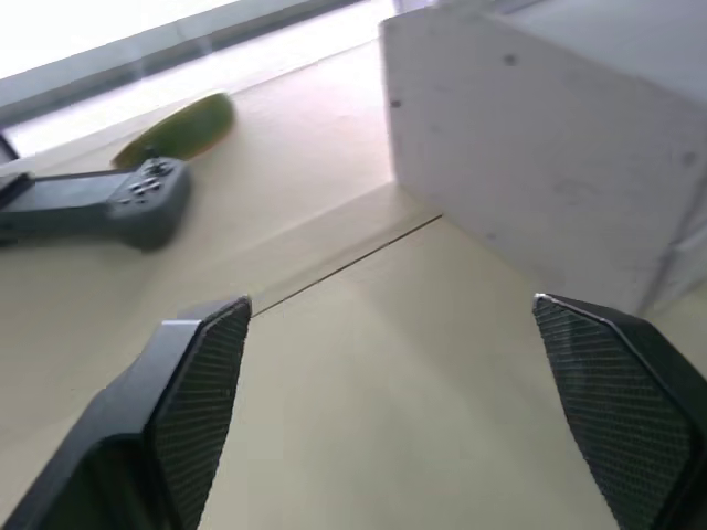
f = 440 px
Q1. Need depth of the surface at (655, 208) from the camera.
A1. 16.5 centimeters, roughly.

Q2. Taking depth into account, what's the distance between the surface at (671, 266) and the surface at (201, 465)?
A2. 19.1 centimeters

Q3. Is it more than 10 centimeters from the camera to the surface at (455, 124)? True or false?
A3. True.

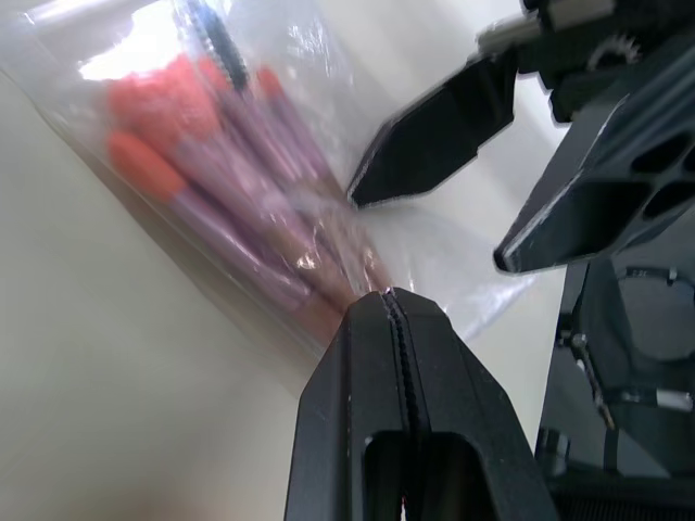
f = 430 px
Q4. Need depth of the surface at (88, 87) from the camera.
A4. 9.8 centimeters, roughly.

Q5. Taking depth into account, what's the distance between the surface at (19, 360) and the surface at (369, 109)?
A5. 13.3 centimeters

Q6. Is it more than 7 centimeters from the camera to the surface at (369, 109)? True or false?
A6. True.

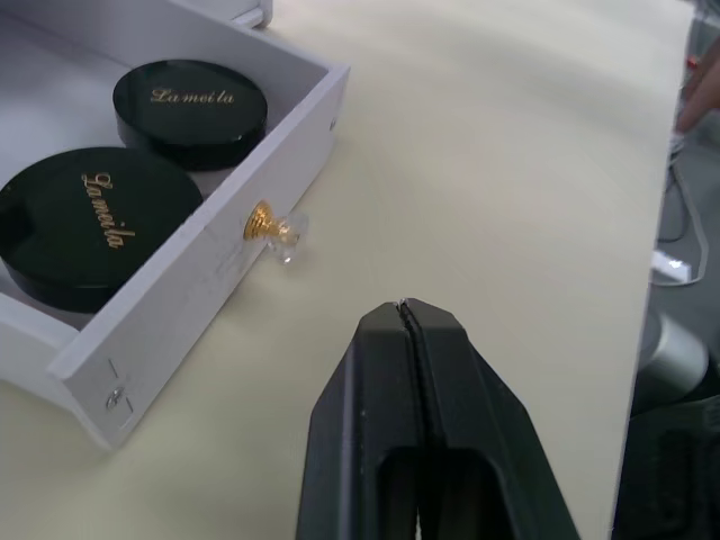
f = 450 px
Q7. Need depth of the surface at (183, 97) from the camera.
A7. 15.1 centimeters, roughly.

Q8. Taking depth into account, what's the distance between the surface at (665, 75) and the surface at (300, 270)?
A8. 35.5 centimeters

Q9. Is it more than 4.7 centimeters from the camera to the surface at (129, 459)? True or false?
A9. True.

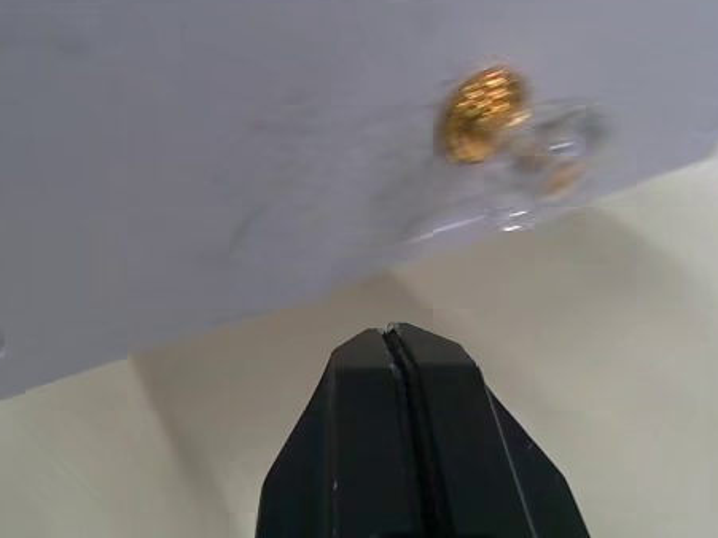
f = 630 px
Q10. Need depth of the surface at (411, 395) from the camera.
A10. 7.6 centimeters, roughly.

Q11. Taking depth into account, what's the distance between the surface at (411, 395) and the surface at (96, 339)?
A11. 4.3 centimeters

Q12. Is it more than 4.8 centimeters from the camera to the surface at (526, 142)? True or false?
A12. True.

